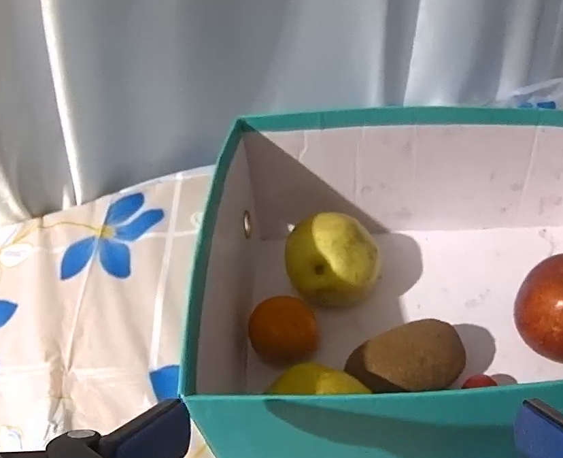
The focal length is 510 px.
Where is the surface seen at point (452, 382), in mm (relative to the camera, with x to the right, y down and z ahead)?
(94, 84, 261)

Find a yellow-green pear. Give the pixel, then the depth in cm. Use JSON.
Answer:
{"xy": [330, 258], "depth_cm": 30.0}

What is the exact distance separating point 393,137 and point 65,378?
0.894 feet

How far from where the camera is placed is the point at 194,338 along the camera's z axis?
0.204 meters

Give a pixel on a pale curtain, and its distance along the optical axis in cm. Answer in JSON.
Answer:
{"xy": [144, 1], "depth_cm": 36.4}

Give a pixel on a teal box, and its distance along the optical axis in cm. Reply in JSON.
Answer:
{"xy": [417, 435], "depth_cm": 18.5}

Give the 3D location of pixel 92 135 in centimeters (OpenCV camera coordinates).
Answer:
(-16.5, -8.3, 41.7)

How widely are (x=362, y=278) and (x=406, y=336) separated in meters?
0.050

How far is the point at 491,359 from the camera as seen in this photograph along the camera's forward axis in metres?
0.287

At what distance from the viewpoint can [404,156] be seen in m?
0.337

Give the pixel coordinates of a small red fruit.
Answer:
(479, 380)

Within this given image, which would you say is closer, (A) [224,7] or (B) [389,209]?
(B) [389,209]

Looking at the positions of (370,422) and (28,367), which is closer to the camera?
(370,422)

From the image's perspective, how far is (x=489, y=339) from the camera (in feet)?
0.977

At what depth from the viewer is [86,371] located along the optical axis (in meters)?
0.318

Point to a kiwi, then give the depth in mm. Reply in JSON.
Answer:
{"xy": [407, 354], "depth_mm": 258}

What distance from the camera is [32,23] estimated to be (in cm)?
33.8

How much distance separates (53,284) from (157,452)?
0.312 metres

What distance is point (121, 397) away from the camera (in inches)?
11.78

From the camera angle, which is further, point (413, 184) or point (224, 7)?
point (224, 7)

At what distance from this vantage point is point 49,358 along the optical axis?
1.074 ft

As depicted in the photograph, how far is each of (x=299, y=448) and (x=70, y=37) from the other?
33.1cm
